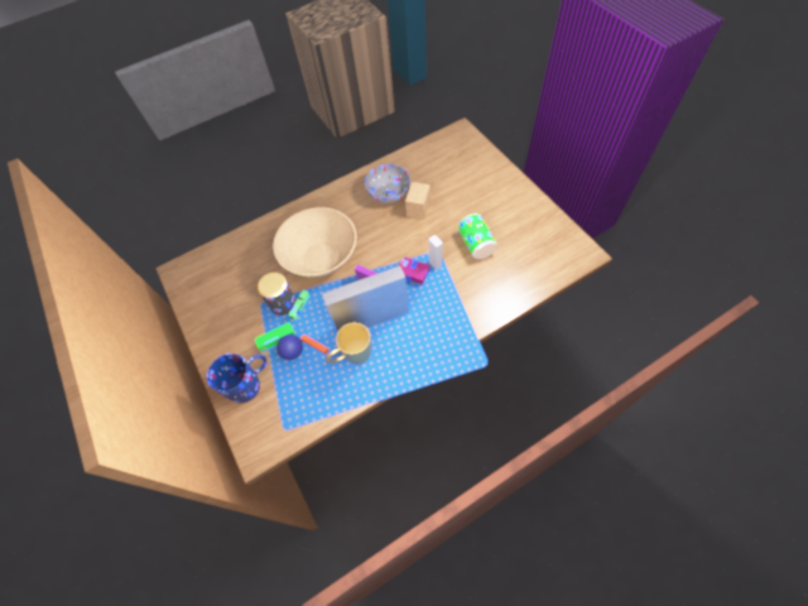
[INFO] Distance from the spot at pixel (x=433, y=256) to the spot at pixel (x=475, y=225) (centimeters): 15
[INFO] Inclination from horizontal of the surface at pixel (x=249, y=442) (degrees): 0
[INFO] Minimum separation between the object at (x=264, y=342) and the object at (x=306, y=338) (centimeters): 2
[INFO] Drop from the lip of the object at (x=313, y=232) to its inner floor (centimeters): 8
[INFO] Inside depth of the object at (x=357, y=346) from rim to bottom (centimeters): 8
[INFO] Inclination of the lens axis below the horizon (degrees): 61
